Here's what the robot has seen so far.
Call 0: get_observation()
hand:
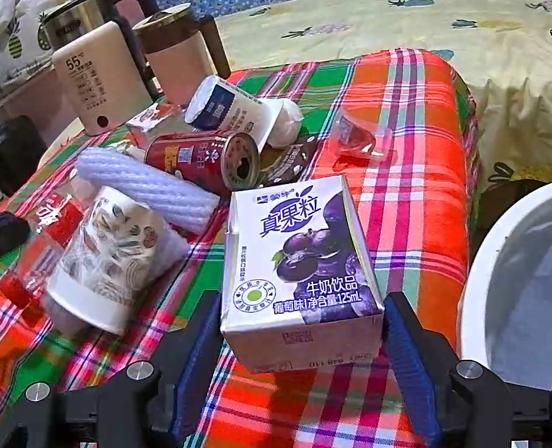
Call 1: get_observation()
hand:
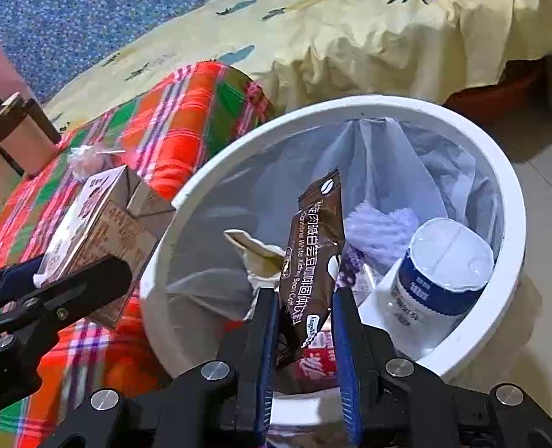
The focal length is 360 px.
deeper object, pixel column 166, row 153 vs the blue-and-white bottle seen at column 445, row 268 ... Pixel column 166, row 153.
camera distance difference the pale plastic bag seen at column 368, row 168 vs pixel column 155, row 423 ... 22.8 cm.
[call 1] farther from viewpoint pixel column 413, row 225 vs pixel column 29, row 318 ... Pixel column 413, row 225.
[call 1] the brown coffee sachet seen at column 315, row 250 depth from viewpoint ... 13.7 cm.
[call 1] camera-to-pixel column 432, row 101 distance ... 61.9 cm.
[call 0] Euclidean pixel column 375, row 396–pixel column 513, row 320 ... 15.0 cm.
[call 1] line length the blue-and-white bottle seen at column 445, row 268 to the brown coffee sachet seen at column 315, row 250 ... 7.2 cm.
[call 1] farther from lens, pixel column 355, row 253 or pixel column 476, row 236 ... Pixel column 355, row 253.
